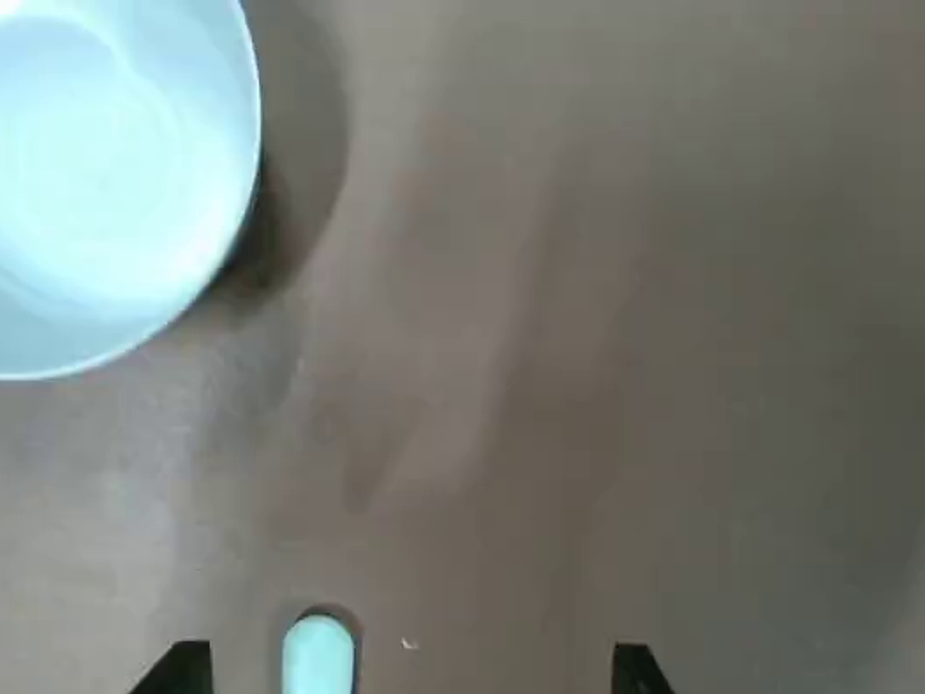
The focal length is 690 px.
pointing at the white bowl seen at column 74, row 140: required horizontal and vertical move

Left 10.0 cm / up 12.8 cm

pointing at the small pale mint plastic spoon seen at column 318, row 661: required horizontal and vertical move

Left 3.6 cm / down 3.2 cm

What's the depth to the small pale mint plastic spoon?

22.1 cm

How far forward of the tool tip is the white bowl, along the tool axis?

5.2 cm

